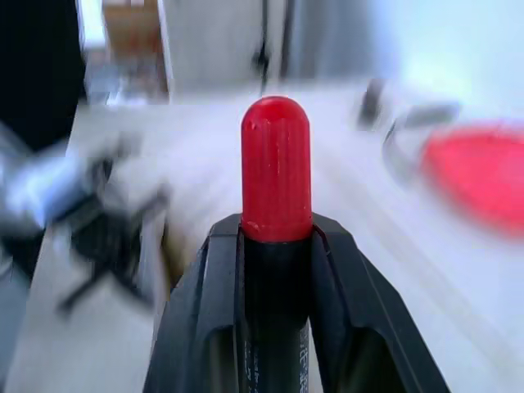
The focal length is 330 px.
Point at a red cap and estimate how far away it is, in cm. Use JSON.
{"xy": [275, 164], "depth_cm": 7.6}
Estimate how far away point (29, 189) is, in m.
0.260
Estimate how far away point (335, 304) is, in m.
0.063
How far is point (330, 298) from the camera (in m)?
0.065
